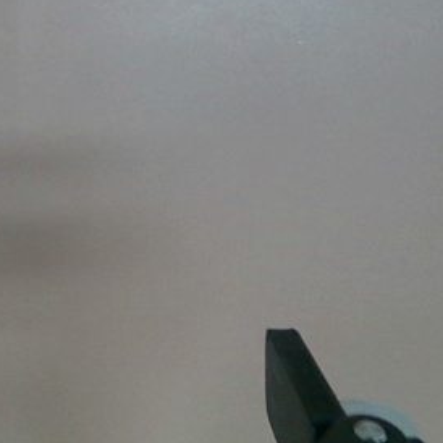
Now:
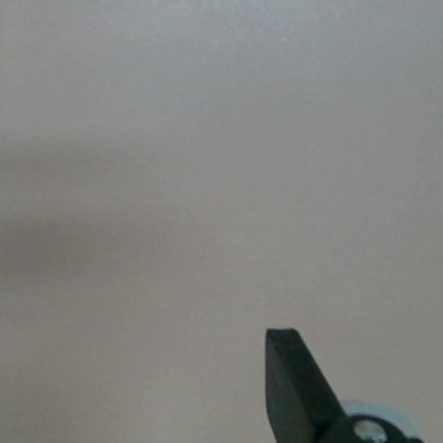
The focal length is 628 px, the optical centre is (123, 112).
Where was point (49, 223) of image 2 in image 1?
[63, 225]
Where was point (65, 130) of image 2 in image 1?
[80, 131]
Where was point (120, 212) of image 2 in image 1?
[134, 214]
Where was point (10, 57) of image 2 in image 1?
[25, 57]
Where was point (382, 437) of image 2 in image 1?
on the gripper
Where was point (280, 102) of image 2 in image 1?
[295, 105]
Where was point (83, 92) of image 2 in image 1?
[98, 94]
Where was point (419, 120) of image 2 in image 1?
[433, 124]
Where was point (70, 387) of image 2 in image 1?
[82, 389]
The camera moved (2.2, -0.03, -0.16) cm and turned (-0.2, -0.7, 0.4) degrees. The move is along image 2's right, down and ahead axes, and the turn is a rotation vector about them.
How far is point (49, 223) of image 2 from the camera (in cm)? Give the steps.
In image 1: (63, 225)
Lens distortion: small
With the camera's turn undone = (63, 225) rotated by (0.2, 0.7, -0.4) degrees = (72, 223)
Shift in x = 72 − 49 = 23 px
Pixels from centre = 72 − 123 = -51 px
Depth = (focal length × move right − pixels from centre × move ahead) / shift = (628 × 2.2 − (-51) × (-0.16)) / 23 = (1381.6 − 8.16) / 23 = 1373.44 / 23 = 59.7 cm
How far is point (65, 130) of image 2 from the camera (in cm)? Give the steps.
In image 1: (80, 131)
Lens distortion: small
With the camera's turn undone = (80, 131) rotated by (0.2, 0.7, -0.4) degrees = (88, 129)
Shift in x = 88 − 65 = 23 px
Pixels from centre = 88 − 123 = -35 px
Depth = (focal length × move right − pixels from centre × move ahead) / shift = (628 × 2.2 − (-35) × (-0.16)) / 23 = (1381.6 − 5.6) / 23 = 1376 / 23 = 59.8 cm
